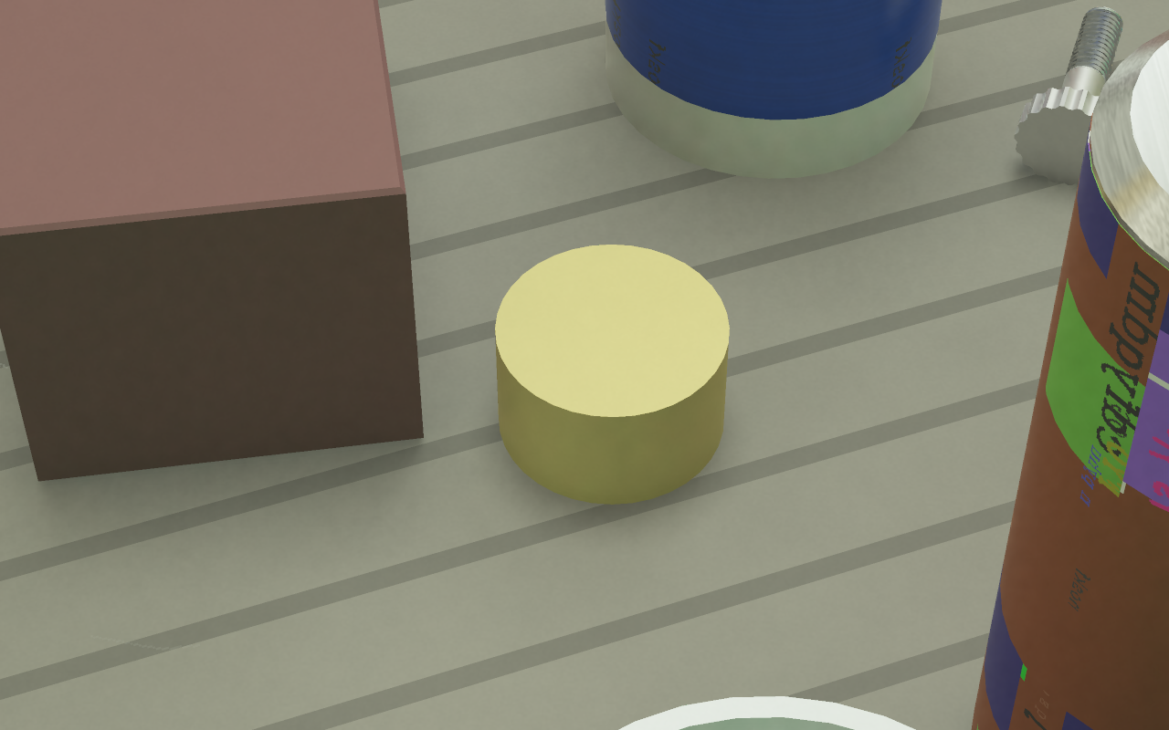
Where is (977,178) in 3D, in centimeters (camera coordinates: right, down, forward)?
(7.4, -3.5, 48.4)

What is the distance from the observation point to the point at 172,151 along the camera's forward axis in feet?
1.321

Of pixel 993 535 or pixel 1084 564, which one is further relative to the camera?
pixel 993 535

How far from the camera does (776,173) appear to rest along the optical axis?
0.483m

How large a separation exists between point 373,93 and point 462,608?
0.084 m

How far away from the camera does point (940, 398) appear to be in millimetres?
448

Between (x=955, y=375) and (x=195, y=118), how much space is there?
5.49 inches

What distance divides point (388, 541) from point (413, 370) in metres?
0.029

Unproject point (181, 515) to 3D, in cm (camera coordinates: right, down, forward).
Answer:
(-6.7, 2.5, 43.1)

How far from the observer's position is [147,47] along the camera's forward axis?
419 millimetres

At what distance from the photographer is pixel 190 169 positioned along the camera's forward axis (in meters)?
0.400

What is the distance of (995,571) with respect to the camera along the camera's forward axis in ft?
1.387

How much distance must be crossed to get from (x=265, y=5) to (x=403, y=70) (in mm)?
81

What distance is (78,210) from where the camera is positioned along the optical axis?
0.394m

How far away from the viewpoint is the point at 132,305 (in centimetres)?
40.7

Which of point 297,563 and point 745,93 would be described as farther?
point 745,93

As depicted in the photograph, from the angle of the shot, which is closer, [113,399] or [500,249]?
[113,399]
